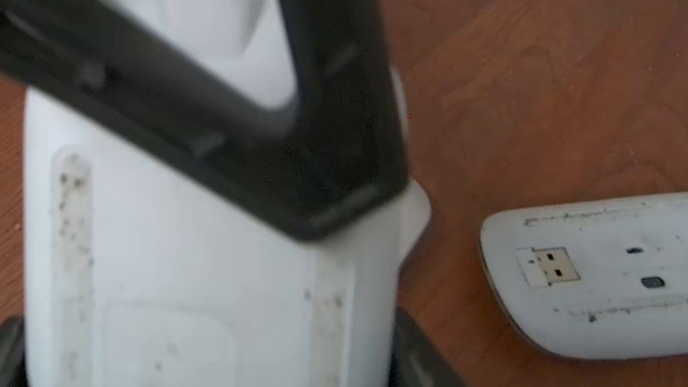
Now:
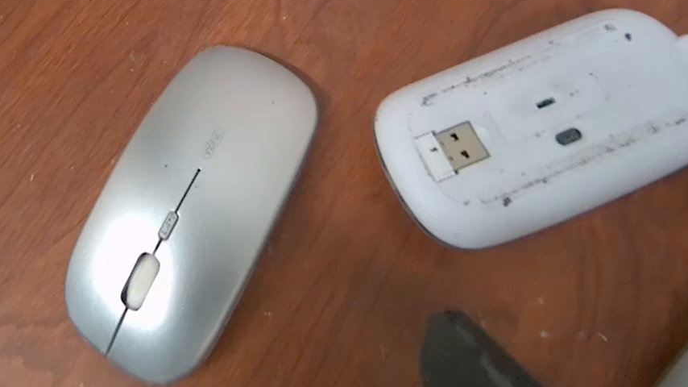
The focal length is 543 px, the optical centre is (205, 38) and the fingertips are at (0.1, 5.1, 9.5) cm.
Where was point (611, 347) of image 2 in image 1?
out of view
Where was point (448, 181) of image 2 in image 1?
[541, 289]
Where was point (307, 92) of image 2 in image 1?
[424, 196]
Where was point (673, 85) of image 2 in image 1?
out of view
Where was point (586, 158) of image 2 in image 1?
[667, 302]
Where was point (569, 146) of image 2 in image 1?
[653, 289]
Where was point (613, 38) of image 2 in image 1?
out of view
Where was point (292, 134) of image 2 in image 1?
[407, 226]
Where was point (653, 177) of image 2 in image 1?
out of view
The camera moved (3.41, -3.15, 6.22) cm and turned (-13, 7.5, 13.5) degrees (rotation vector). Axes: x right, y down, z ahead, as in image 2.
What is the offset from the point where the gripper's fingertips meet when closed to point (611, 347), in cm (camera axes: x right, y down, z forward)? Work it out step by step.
Same point in image 1: out of view, so can't triangulate
Depth: about 16.8 cm
Right of the camera: about 12.6 cm
Down from the camera: about 9.0 cm
Offset = (right, down, depth) - fingertips = (12.6, 9.0, 16.8) - (0.1, 5.1, 9.5) = (12.5, 3.9, 7.3) cm
Between the fingers? no
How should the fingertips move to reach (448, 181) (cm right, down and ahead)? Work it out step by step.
Same point in image 1: (541, 289)
Lens distortion: small, but non-square pixels can throw off triangulation
Depth: about 17.0 cm
Right of the camera: about 7.7 cm
Down from the camera: about 4.2 cm
Offset = (right, down, depth) - fingertips = (7.7, 4.2, 17.0) - (0.1, 5.1, 9.5) = (7.6, -0.9, 7.5) cm
Between the fingers? no
